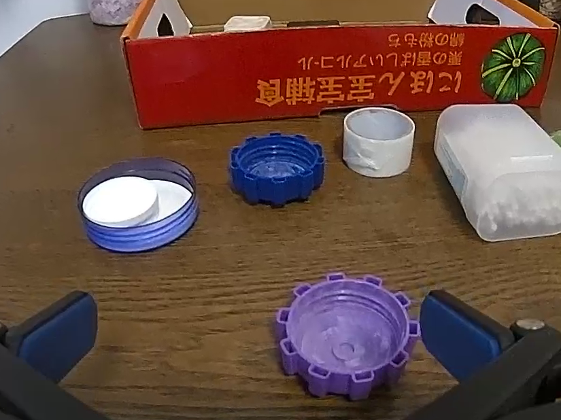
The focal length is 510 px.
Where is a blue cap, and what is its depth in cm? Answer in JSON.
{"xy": [275, 168], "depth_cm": 30.0}
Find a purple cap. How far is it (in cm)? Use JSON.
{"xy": [347, 334], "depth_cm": 19.3}
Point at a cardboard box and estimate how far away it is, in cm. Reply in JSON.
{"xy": [355, 37], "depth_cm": 34.2}
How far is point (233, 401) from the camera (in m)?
0.187
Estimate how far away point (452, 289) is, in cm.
22.8
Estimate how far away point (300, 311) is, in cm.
19.9
